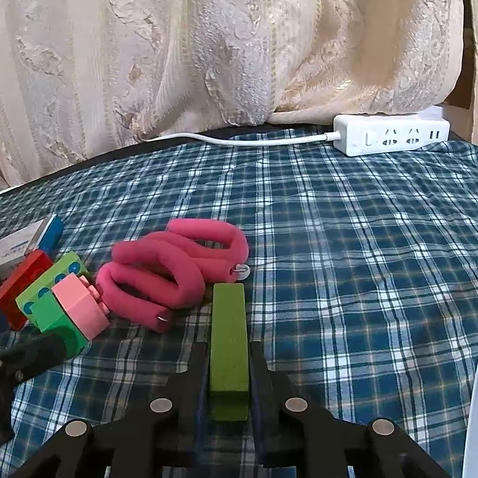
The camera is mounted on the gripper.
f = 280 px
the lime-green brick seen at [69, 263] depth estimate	180 mm
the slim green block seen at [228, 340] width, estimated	15 mm
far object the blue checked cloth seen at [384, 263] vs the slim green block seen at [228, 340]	the blue checked cloth
